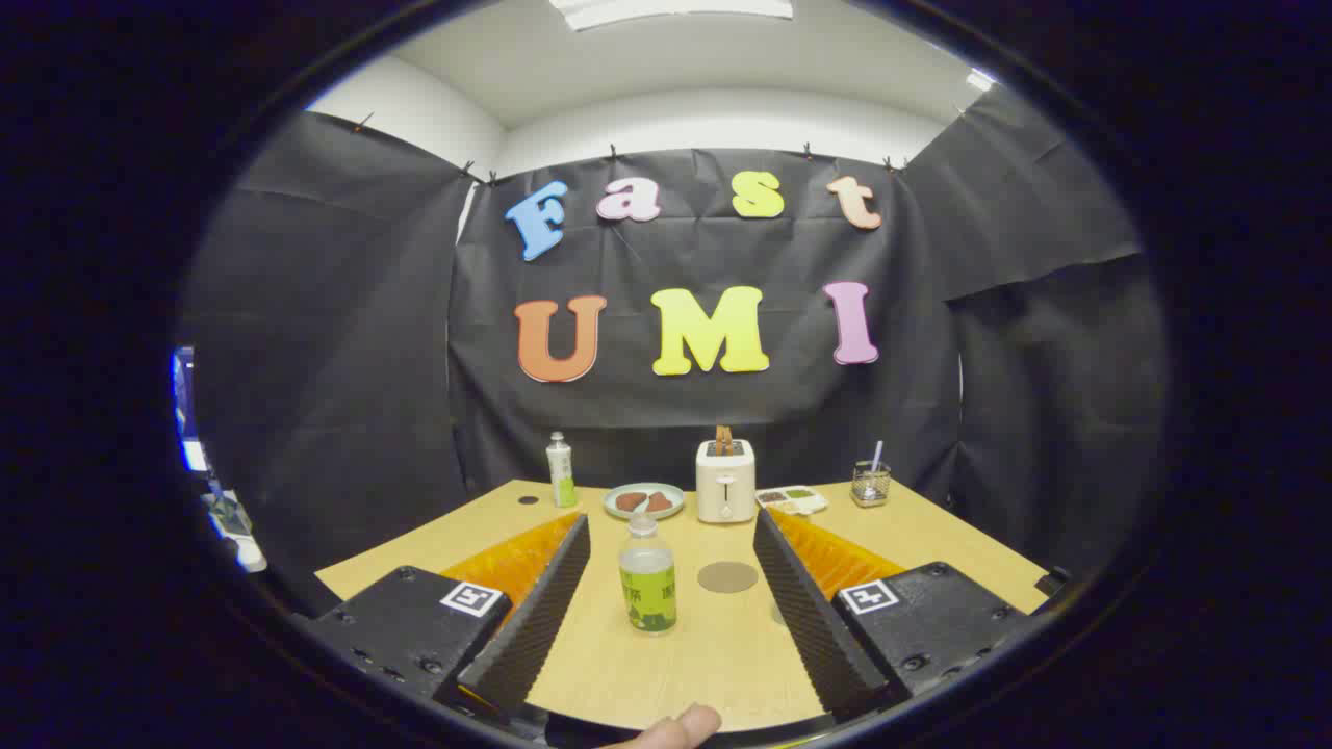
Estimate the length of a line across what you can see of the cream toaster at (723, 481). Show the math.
Actual size ≈ 11.6 cm
Edge pixels: (696, 482), (755, 480)
Size in pixels = √((755 - 696)² + (482 - 480)²) = 59 px
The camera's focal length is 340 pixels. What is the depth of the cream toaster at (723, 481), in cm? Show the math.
Distance = focal length × actual size / size in pixels = 340 × 11.6 / 59 = 66.8 cm
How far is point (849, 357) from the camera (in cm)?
94.2
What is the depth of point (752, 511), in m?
0.646
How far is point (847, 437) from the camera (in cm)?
92.8
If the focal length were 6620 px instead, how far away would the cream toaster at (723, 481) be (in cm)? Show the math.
Distance = focal length × actual size / size in pixels = 6620 × 11.6 / 59 = 1301.6 cm
